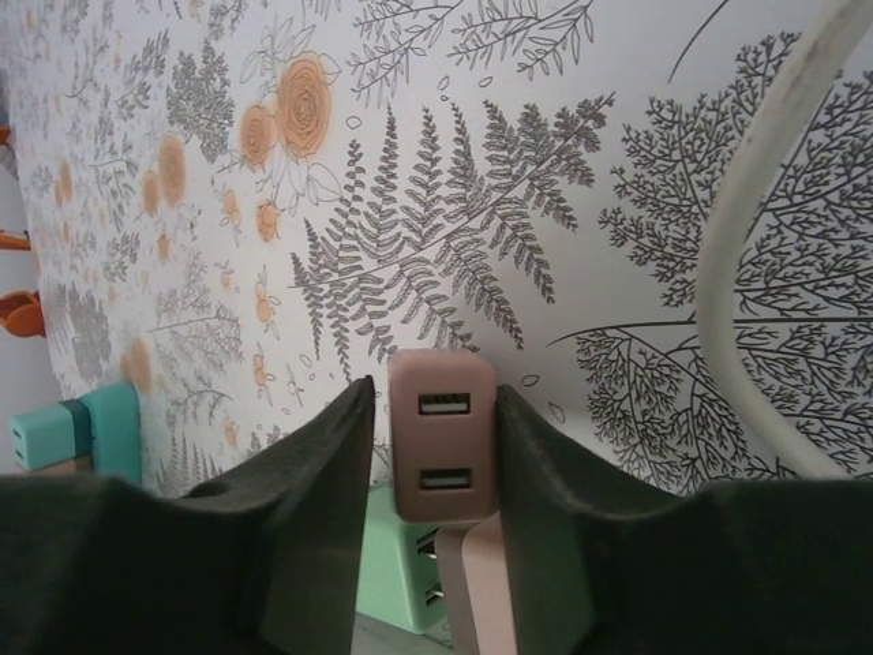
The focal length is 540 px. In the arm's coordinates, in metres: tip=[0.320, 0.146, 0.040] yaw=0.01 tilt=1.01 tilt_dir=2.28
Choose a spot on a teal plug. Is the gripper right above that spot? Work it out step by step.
Teal plug: pixel (398, 586)
Where the gripper would land: (495, 377)
Error right in the picture ≈ -0.019 m
Error up in the picture ≈ -0.070 m
Picture right, in the arm's axes = (cos(yaw), sin(yaw)) = (cos(0.01), sin(0.01)) = (1.000, 0.010)
Picture up, in the arm's axes = (-sin(yaw), cos(yaw)) = (-0.010, 1.000)
Move = error right · picture right + error up · picture up = -0.019 · (1.000, 0.010) + (-0.070) · (-0.010, 1.000) = (-0.018, -0.070) m
Goal = tip + move = (0.320, 0.146) + (-0.018, -0.070) = (0.302, 0.076) m
Distance to move = √((-0.018)² + (-0.070)²) = 0.072 m
Lined up (within 0.02 m)? 0.072 ≥ 0.02, so no
